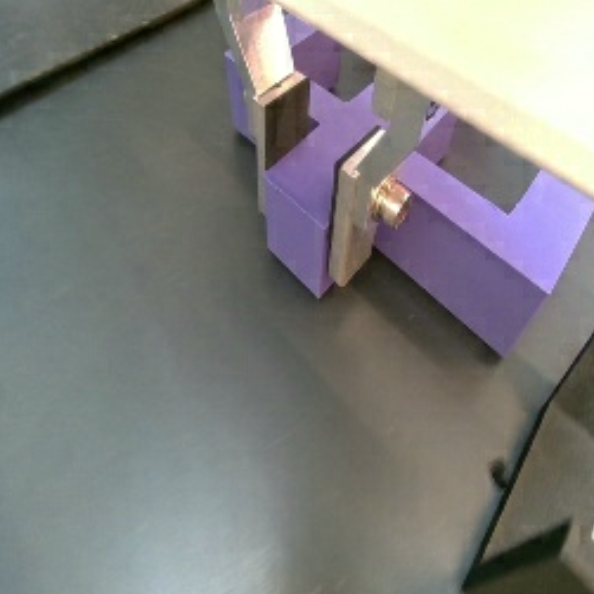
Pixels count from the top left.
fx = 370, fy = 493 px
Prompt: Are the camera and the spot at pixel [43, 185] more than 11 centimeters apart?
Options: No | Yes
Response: Yes

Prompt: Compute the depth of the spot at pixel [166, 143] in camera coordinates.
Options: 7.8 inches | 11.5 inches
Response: 7.8 inches

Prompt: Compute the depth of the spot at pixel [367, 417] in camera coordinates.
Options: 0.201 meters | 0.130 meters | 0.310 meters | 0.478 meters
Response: 0.130 meters

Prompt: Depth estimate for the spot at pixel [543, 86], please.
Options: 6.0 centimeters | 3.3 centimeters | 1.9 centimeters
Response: 6.0 centimeters

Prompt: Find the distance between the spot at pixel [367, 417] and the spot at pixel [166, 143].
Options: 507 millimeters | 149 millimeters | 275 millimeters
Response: 149 millimeters

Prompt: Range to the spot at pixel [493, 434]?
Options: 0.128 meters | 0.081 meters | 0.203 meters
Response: 0.128 meters

